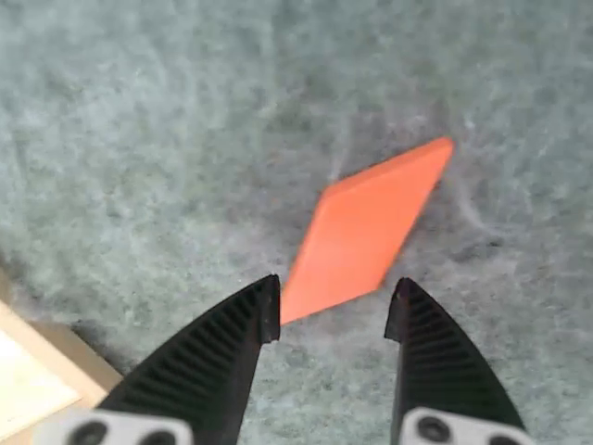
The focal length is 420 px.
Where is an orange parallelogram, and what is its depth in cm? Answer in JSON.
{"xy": [365, 215], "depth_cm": 11.7}
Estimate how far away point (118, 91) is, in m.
0.111
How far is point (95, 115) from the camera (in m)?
0.114
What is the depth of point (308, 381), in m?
0.156
